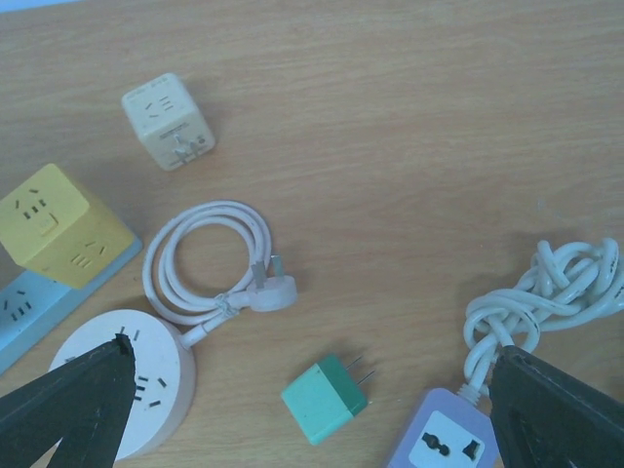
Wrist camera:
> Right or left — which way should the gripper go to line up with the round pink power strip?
left
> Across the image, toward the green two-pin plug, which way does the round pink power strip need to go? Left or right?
right
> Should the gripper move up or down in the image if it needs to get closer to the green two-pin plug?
down
